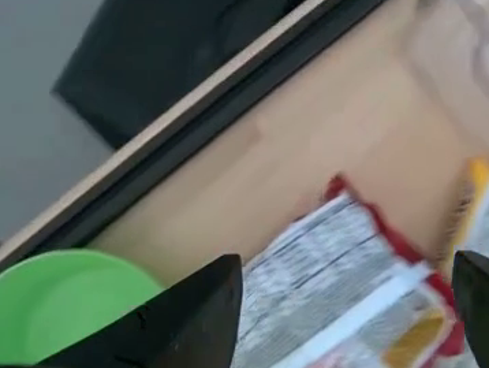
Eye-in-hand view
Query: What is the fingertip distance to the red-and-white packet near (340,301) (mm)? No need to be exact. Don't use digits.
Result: one hundred nine millimetres
